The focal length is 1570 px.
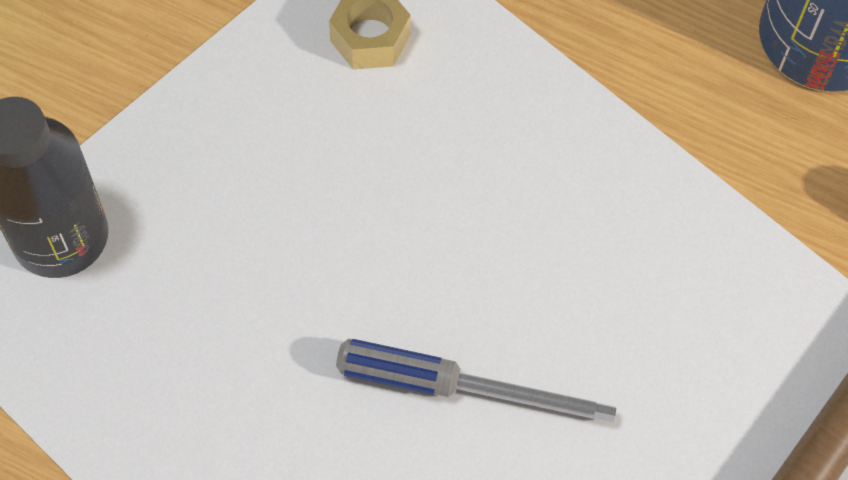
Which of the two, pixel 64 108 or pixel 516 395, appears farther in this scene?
pixel 64 108

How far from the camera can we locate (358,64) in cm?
85.2

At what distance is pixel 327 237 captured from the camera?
0.812 m

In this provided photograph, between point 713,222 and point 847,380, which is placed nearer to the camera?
point 847,380

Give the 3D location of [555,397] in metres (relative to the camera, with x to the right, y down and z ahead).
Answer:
(0.064, 0.076, 0.762)

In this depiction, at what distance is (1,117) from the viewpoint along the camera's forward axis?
0.711m

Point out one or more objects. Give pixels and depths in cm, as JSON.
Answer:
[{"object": "bottle", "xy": [47, 194], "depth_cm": 72.9}, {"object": "nut", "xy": [370, 47], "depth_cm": 83.9}]

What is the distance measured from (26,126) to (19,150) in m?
0.013

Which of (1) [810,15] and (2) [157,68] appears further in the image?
(2) [157,68]

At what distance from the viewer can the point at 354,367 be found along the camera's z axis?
76.5cm

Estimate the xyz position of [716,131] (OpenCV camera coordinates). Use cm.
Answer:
(15.7, -5.8, 84.4)

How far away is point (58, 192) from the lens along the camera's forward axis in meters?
0.732

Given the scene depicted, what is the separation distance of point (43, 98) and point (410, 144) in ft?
0.656

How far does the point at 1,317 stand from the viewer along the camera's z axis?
2.592ft

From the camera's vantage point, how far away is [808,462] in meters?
0.738

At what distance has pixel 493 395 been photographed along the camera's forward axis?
765 mm

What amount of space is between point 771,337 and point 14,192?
37.8 cm

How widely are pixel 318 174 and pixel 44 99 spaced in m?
0.156
